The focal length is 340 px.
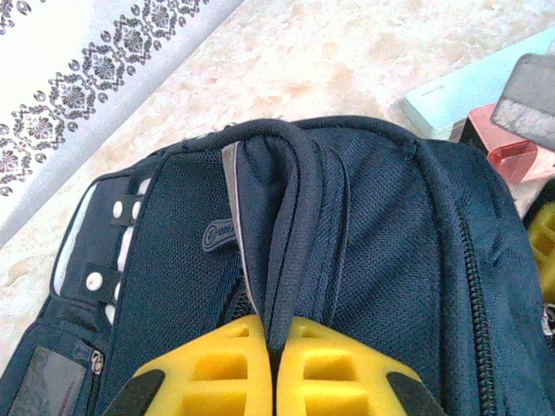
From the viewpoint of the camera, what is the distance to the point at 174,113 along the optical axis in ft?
1.638

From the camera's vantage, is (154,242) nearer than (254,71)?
Yes

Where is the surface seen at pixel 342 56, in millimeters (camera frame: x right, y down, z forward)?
(97, -214, 470)

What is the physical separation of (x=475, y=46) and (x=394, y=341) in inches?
18.24

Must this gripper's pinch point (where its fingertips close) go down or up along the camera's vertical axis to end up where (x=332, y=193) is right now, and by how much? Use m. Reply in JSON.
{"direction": "up", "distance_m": 0.040}

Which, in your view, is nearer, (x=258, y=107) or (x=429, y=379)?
(x=429, y=379)

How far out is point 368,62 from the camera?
1.482 feet

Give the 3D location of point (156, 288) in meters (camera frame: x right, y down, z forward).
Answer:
(-0.046, 0.031, 0.135)

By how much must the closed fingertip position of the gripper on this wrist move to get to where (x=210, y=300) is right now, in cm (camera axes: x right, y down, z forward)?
(-2.3, -0.2, 2.8)

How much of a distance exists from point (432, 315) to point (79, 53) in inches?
20.32

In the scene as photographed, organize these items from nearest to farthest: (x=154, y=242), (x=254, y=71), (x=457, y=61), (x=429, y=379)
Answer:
(x=429, y=379) → (x=154, y=242) → (x=457, y=61) → (x=254, y=71)

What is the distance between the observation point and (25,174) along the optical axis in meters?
0.451

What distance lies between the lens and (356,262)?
0.103 meters

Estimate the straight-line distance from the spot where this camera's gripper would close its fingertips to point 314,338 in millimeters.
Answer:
19

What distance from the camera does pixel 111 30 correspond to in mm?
463

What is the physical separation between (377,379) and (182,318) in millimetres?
83

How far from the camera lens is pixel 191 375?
6.4 cm

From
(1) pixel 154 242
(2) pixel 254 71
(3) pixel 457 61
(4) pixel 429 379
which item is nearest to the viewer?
(4) pixel 429 379

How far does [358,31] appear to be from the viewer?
48.7 cm

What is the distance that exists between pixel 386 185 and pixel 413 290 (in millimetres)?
36

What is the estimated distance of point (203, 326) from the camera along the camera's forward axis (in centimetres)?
12.0

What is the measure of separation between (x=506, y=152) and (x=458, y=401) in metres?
0.278

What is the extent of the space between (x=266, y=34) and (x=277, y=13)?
2.07 inches

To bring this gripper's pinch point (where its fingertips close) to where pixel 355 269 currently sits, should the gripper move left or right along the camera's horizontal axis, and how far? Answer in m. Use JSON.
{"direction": "right", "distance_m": 0.025}

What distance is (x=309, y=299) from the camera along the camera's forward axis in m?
0.095

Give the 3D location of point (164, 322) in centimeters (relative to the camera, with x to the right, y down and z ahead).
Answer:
(-4.1, 4.2, 12.8)
